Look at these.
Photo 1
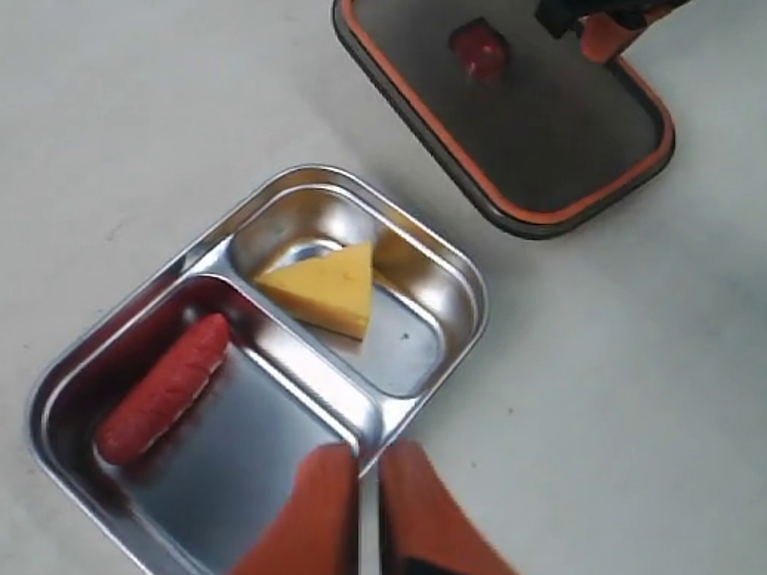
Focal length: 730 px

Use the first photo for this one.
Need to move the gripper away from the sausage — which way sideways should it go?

right

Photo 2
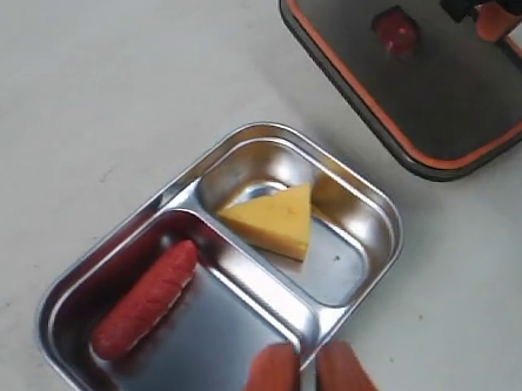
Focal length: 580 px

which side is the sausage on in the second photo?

left

